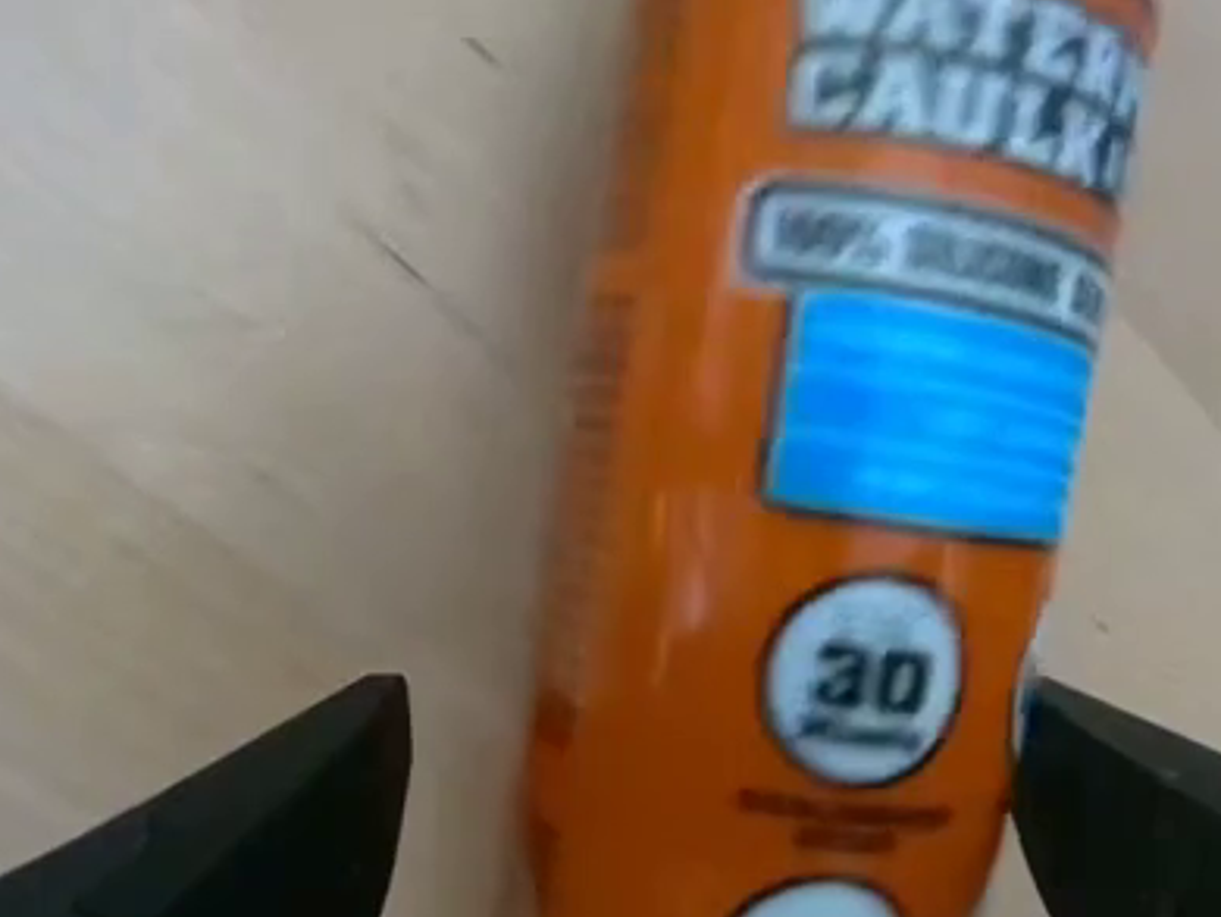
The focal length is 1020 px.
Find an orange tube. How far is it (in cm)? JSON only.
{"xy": [856, 270], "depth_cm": 7.7}
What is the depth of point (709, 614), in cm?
8.0
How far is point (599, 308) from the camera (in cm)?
9.4
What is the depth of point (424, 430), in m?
0.119
